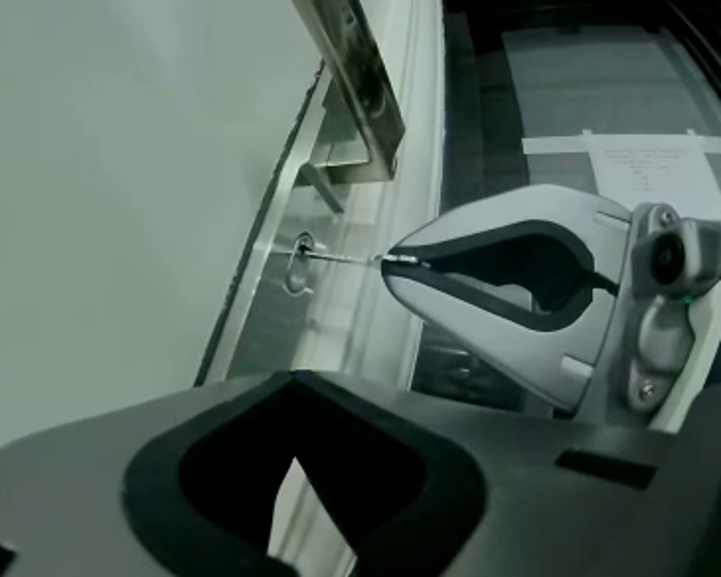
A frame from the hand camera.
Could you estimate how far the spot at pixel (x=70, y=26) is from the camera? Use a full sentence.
In camera coordinates, the spot at pixel (x=70, y=26) has a depth of 4.3 centimeters.
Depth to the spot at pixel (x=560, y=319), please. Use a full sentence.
Along the camera's viewing axis, the spot at pixel (x=560, y=319) is 12.3 centimeters out.
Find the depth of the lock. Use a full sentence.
The distance between the camera and the lock comes out to 17.3 centimeters.
